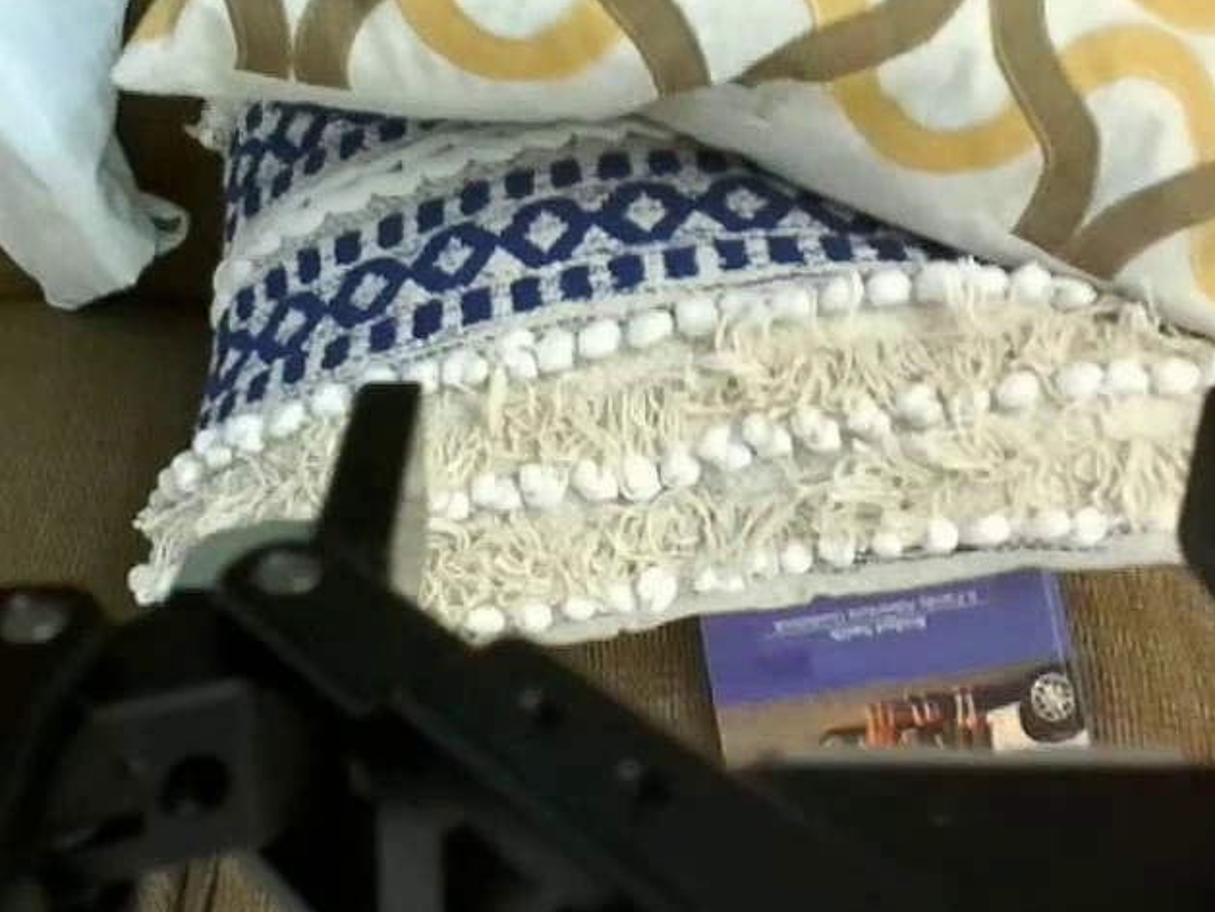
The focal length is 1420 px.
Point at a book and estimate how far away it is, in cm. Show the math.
Location: (933, 665)
Opposite edges: (715, 705), (1073, 653)
Size in pixels = √((1073 - 715)² + (705 - 653)²) = 362 px
True size ≈ 15.6 cm
Distance from the camera = focal length · true size / size in pixels = 1420 · 15.6 / 362 = 61.2 cm
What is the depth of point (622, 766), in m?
0.086
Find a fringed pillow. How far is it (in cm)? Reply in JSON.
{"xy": [769, 408], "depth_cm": 53.7}
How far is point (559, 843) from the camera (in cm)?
8.1
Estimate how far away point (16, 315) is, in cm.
92.1
